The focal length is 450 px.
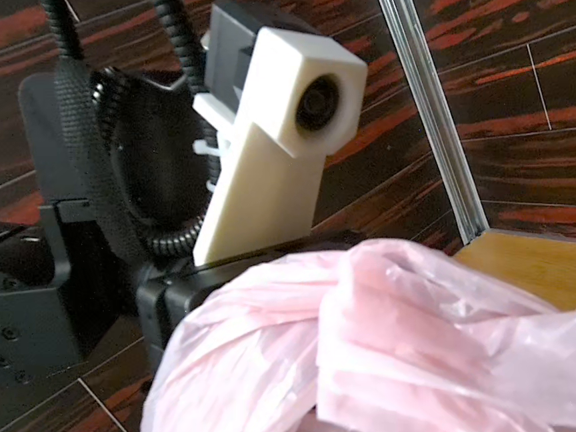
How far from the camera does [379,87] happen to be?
765mm

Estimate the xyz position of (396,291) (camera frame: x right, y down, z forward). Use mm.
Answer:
(25, 16, 98)

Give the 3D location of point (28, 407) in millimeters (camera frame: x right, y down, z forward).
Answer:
(-312, 229, 645)

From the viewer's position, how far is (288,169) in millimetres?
168

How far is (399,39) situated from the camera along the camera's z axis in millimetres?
759

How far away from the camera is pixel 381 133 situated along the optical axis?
2.529 feet

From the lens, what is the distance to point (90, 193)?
0.697 ft

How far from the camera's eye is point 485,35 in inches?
23.98

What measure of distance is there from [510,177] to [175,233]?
62.6 cm

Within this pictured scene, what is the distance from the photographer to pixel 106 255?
0.835 feet

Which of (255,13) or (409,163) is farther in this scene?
(409,163)

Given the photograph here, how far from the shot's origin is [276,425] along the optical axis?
0.111 metres

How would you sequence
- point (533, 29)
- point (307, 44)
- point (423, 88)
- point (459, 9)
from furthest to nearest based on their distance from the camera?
point (423, 88), point (459, 9), point (533, 29), point (307, 44)

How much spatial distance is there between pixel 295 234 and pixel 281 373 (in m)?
0.080

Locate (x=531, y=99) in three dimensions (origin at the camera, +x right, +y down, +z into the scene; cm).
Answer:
(33.3, -15.4, 57.5)

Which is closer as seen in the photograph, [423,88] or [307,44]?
[307,44]

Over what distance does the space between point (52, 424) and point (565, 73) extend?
2.538 ft

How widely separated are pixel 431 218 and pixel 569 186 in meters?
0.272

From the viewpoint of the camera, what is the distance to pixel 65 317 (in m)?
0.224

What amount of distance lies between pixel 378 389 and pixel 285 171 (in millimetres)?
97

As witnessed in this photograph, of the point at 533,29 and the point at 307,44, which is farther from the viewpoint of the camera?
the point at 533,29

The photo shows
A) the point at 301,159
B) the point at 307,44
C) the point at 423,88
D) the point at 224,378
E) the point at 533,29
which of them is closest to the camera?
the point at 224,378

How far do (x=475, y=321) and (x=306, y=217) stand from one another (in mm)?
103
